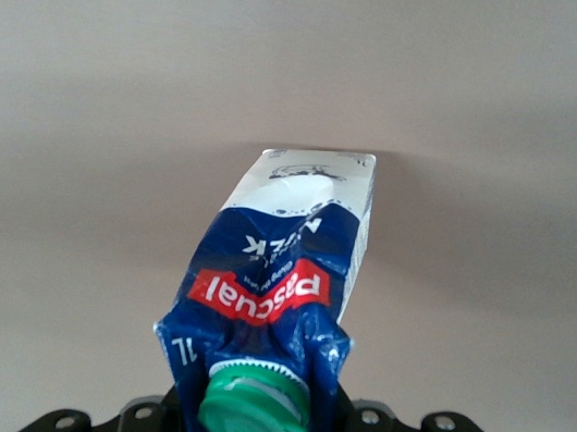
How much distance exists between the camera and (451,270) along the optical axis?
345 millimetres

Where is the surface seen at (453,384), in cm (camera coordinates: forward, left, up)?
(38.7, -15.4, -15.8)

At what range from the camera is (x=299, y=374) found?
0.383 ft

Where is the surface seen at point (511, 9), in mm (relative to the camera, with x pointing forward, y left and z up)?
(271, -143, 133)

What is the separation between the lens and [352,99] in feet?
1.022

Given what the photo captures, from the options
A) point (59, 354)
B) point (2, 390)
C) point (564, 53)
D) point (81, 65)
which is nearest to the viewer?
point (564, 53)

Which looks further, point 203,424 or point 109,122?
point 109,122

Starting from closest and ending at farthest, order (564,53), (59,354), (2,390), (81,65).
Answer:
(564,53)
(81,65)
(59,354)
(2,390)

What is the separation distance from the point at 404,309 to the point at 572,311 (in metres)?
0.133

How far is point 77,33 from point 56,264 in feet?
0.748

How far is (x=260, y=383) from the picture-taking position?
0.114m

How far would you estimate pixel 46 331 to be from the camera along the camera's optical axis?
0.470 meters

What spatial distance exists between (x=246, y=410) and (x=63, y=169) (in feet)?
1.139

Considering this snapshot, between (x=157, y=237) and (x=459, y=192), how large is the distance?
0.870 feet

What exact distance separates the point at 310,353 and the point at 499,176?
25.4 cm

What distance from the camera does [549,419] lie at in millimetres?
380

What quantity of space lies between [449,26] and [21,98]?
0.350 metres

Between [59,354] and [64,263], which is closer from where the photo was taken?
[64,263]

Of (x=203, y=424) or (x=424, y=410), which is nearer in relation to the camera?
(x=203, y=424)

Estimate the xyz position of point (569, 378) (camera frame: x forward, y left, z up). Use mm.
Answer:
(360, -247, -142)

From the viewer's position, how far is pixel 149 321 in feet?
1.420

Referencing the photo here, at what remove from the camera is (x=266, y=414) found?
110 millimetres

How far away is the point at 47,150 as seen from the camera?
0.381 meters
